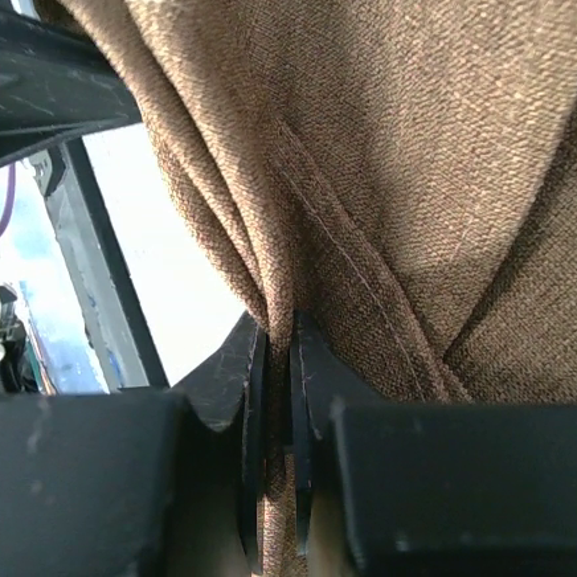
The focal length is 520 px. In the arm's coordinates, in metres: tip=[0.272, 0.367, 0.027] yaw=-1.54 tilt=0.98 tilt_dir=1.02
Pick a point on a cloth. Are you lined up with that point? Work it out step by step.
Cloth: pixel (432, 146)
Spot straight below the gripper: (320, 306)
Gap right in the image ≈ 0.040 m
Gap up in the image ≈ 0.055 m
Image right, in the arm's axes = (cos(yaw), sin(yaw)) = (cos(-1.54), sin(-1.54)) = (0.031, -1.000)
Image up, in the arm's axes = (-sin(yaw), cos(yaw)) = (1.000, 0.031)
Move = gap right · image right + gap up · image up = 0.040 · (0.031, -1.000) + 0.055 · (1.000, 0.031) = (0.056, -0.038) m
Target = tip + move = (0.272, 0.367) + (0.056, -0.038) = (0.328, 0.329) m
Distance to move = √(0.056² + (-0.038)²) = 0.068 m
Lined up (within 0.02 m)? 0.068 ≥ 0.02, so no
